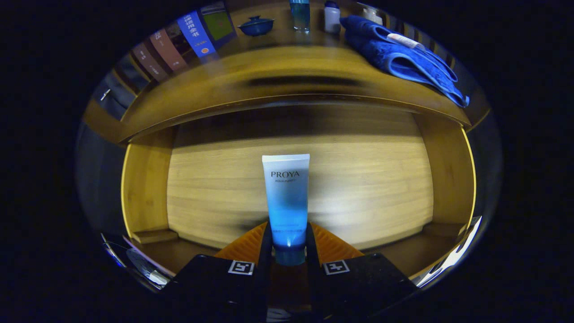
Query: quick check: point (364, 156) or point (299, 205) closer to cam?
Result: Point (299, 205).
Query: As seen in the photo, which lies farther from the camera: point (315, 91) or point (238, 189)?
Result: Point (238, 189).
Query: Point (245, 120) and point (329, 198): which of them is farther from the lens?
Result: Point (245, 120).
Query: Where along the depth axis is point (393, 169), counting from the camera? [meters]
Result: ~0.175 meters.
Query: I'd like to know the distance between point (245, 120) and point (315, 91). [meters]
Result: ~0.157 meters.
